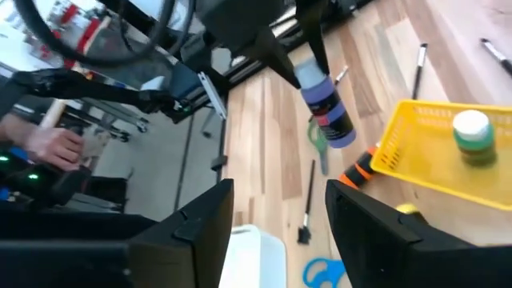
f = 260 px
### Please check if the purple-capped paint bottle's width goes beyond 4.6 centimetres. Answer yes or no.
No

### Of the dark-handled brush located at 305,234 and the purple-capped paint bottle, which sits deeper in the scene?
The dark-handled brush

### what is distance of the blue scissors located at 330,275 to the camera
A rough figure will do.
Approximately 39 centimetres

